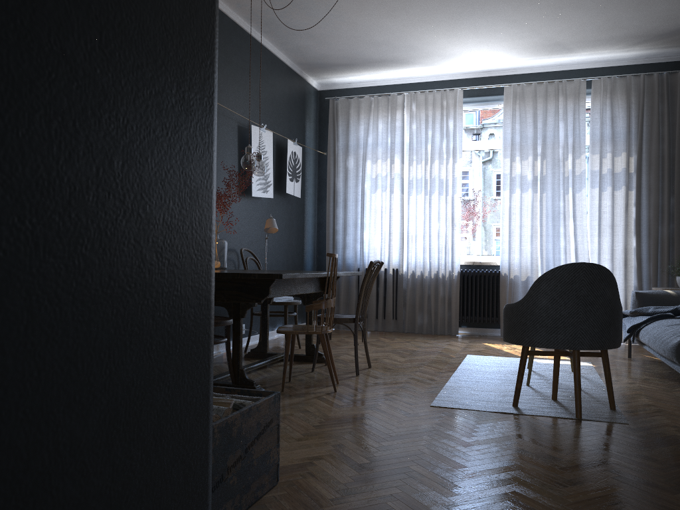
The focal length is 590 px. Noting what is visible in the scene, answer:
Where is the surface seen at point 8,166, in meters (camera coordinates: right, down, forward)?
(-0.51, -0.15, 0.91)

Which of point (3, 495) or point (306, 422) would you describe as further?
point (306, 422)

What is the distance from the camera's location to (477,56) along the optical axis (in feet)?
20.4

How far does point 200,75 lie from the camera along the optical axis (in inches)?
56.0

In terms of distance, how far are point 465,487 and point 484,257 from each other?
5.05 metres

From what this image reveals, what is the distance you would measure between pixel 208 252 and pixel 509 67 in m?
5.95

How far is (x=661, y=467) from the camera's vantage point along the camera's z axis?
7.62ft

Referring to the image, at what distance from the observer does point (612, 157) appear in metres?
6.12

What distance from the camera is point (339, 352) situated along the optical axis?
520cm

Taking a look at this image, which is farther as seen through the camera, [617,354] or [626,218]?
[626,218]

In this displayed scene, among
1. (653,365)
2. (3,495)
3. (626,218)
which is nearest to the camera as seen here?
(3,495)

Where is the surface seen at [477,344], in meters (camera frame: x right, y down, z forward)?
(1.38, 0.80, 5.91)

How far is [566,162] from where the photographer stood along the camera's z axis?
6.23 metres

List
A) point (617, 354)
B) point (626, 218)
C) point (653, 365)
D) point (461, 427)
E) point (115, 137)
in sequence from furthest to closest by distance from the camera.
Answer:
point (626, 218)
point (617, 354)
point (653, 365)
point (461, 427)
point (115, 137)

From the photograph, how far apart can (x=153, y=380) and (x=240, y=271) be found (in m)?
2.81

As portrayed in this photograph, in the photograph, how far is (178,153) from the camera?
4.39 feet

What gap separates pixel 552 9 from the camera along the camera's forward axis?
5.06 metres

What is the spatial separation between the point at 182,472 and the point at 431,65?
235 inches

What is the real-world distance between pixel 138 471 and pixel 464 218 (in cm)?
589

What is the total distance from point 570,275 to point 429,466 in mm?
1317

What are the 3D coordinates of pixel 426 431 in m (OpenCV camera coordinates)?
(0.41, 0.79, 2.78)

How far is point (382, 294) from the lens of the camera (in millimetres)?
6907

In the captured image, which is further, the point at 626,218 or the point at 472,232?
the point at 472,232
